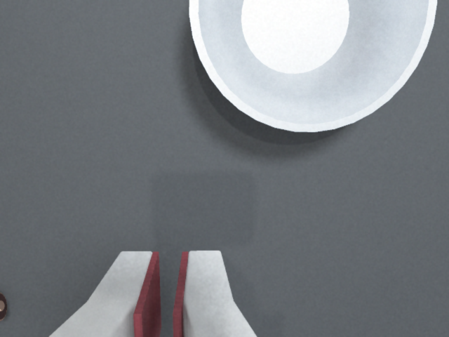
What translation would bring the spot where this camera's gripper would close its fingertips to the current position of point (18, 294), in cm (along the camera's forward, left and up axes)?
(10.0, 9.1, -3.3)

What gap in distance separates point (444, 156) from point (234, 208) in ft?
0.349

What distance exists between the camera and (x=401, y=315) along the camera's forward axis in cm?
21.8

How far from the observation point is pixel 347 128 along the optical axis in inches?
7.51

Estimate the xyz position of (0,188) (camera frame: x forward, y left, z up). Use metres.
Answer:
(0.190, 0.106, -0.009)

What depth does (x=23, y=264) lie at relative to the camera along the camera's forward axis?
20.0 centimetres

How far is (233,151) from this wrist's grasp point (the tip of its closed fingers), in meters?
0.097

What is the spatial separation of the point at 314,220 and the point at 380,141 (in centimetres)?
5.0

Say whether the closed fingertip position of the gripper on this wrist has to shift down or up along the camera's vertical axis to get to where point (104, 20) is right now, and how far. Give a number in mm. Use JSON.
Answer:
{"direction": "up", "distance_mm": 96}

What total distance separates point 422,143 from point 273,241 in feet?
0.286

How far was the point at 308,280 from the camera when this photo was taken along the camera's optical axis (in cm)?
21.0

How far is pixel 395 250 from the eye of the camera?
208mm

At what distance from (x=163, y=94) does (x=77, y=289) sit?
0.358ft

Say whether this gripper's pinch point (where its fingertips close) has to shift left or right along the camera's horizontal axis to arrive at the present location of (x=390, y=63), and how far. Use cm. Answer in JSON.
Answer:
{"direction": "right", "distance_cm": 8.0}

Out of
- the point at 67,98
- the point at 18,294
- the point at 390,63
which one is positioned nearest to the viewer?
the point at 390,63

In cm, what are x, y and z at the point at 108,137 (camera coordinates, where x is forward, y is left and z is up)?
(18.6, 5.4, 1.5)

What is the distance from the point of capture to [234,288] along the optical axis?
20.9cm

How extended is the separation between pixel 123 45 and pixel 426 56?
0.451 ft

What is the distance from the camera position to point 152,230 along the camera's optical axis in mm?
199

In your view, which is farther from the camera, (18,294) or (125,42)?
(18,294)

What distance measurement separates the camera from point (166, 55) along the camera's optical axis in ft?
0.585

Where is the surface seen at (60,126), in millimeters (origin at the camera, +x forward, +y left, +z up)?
(184, 75, 19)

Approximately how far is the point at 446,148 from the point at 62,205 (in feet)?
0.617

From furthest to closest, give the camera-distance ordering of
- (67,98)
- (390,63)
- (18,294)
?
1. (18,294)
2. (67,98)
3. (390,63)

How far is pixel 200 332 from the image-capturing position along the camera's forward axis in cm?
7.0

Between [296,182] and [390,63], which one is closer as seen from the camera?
[390,63]
